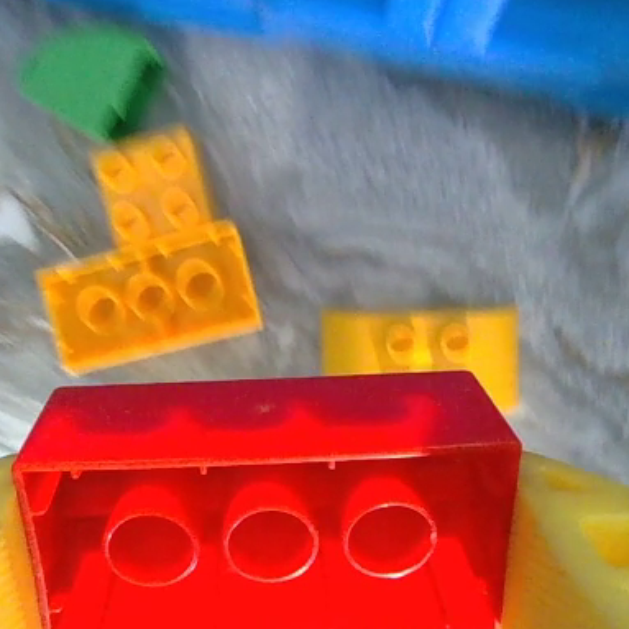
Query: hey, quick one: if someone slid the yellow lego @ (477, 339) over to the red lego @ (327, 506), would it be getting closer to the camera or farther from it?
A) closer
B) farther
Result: A
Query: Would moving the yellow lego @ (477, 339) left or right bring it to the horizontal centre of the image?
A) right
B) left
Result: B
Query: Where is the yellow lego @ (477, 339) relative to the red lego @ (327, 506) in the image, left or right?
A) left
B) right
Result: B
